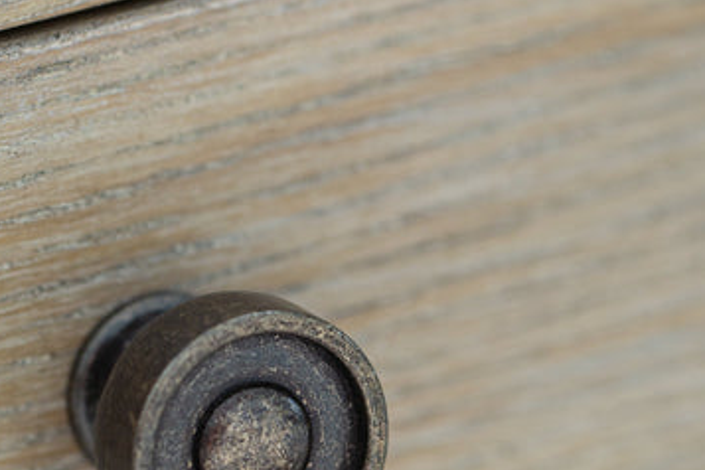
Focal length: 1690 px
Q1. what is distance of the knob center disc at pixel (253,447) to the camera
A1. 19.2 centimeters

Q2. What's the z-distance of the knob outer ring at pixel (158,386) from the camera?
A2. 19.0 centimeters

Q3. Range to pixel (8,78)?
A3. 21.6 centimeters

Q4. Distance from the knob outer ring at pixel (158,386) to pixel (8,78)?
A4. 5.2 centimeters

Q5. Not the pixel distance, the real one: how far is pixel (526,330) from the knob center disc at pixel (253,447)?
A5. 7.1 centimeters

Q6. Can you estimate how far pixel (472,60) is from pixel (451,281)?
A6. 3.2 centimeters

